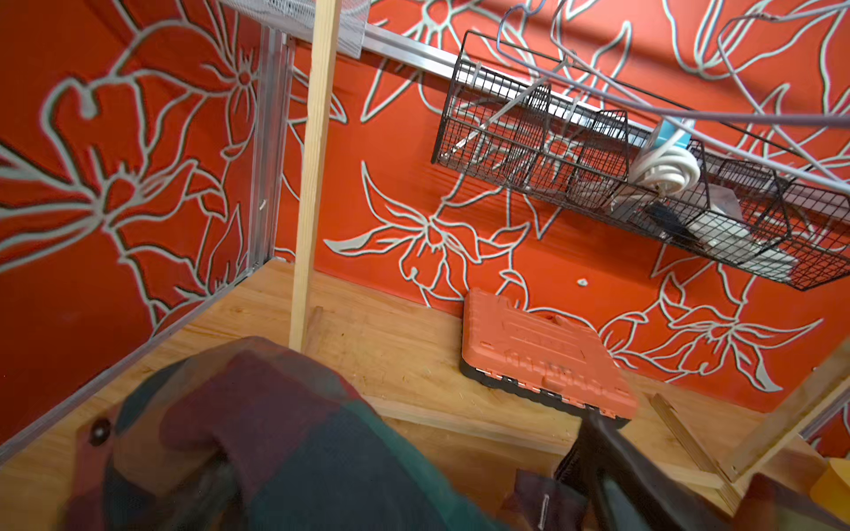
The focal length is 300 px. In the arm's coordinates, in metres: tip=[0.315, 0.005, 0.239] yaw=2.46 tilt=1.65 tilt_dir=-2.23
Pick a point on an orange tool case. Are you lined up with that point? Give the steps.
Orange tool case: pixel (527, 355)
Going straight down, the gripper lands: below the picture
Error right in the picture ~ 0.201 m
Error up in the picture ~ 0.295 m
Picture right, in the arm's axes = (cos(yaw), sin(yaw)) = (cos(2.46), sin(2.46)) = (-0.777, 0.630)
Picture up, in the arm's axes = (-sin(yaw), cos(yaw)) = (-0.630, -0.777)
Move = error right * picture right + error up * picture up = 0.201 * (-0.777, 0.630) + 0.295 * (-0.630, -0.777) = (-0.342, -0.103) m
New position = tip + move = (0.315, 0.005) + (-0.342, -0.103) = (-0.027, -0.098) m
Distance to move = sqrt((-0.342)**2 + (-0.103)**2) = 0.357 m
Lined up (within 0.02 m)? 0.357 >= 0.02, so no
